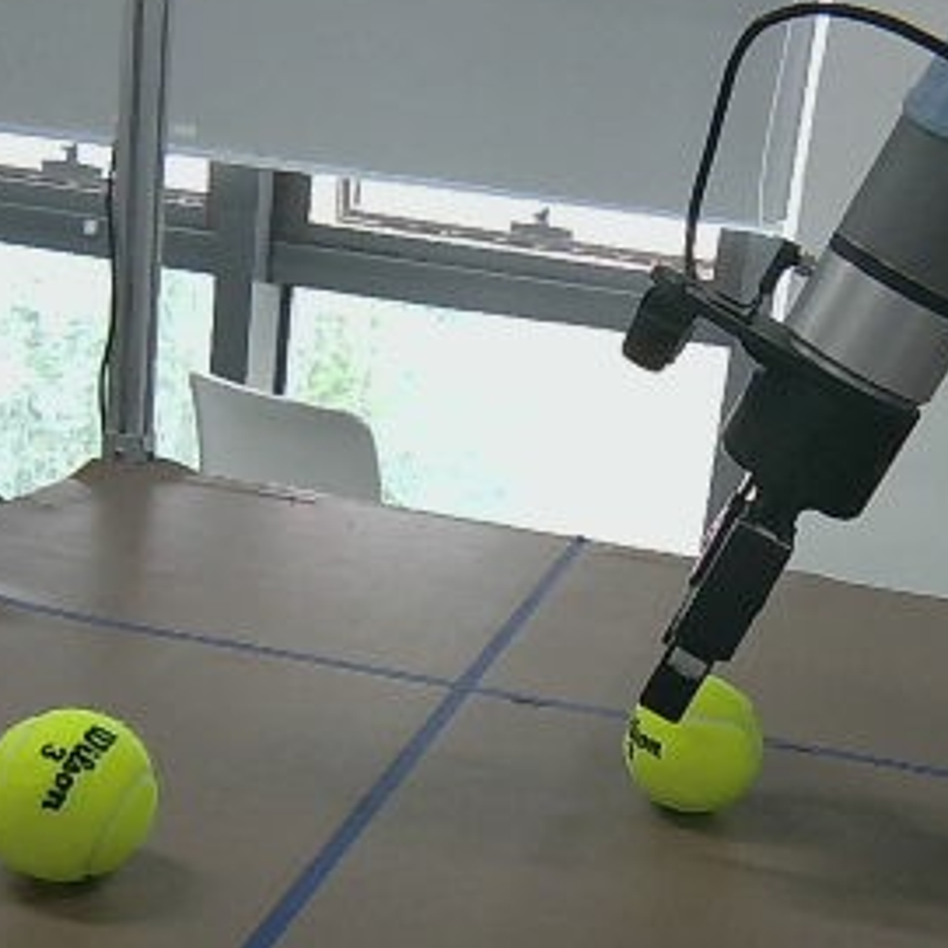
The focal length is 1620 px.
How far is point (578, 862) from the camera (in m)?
0.734
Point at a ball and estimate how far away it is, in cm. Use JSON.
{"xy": [71, 785], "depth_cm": 62.4}
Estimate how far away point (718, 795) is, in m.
0.781
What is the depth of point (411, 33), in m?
2.414
